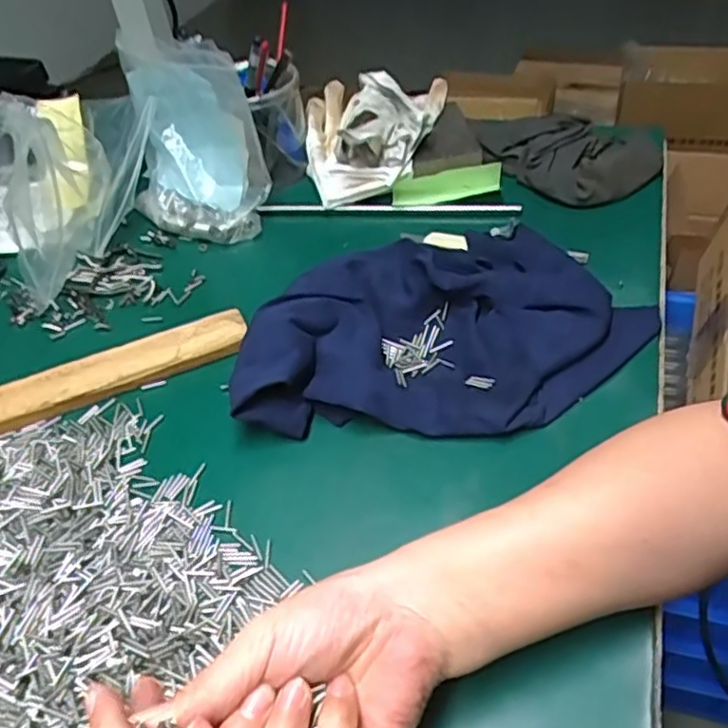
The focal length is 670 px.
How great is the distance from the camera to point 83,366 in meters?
0.470

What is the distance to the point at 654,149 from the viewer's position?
605 mm

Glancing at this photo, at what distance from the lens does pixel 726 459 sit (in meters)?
0.312

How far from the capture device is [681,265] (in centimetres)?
90.3

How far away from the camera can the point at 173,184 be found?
2.006ft

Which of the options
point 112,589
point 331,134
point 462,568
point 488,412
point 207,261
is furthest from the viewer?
point 331,134

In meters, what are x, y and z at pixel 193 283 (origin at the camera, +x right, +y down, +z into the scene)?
(-0.140, -0.066, 0.547)

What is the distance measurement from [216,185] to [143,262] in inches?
3.74

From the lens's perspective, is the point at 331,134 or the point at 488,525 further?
the point at 331,134

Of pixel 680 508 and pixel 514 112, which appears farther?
pixel 514 112

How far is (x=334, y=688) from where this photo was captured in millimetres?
264

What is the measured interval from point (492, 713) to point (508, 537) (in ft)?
0.271

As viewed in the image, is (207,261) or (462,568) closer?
(462,568)

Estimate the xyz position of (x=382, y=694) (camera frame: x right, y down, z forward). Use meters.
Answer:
(0.007, 0.130, 0.262)

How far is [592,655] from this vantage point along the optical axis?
31.3 centimetres

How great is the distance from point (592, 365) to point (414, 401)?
0.118 metres

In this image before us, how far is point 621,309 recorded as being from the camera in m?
0.470

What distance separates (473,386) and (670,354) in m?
0.438

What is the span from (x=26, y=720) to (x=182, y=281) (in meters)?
0.335

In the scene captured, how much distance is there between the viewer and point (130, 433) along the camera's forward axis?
44.2 centimetres

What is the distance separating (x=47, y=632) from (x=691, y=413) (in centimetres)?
34.5

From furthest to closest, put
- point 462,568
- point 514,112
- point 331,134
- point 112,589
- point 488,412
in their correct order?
1. point 514,112
2. point 331,134
3. point 488,412
4. point 112,589
5. point 462,568

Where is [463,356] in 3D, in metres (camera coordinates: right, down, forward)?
(0.066, -0.005, 0.443)
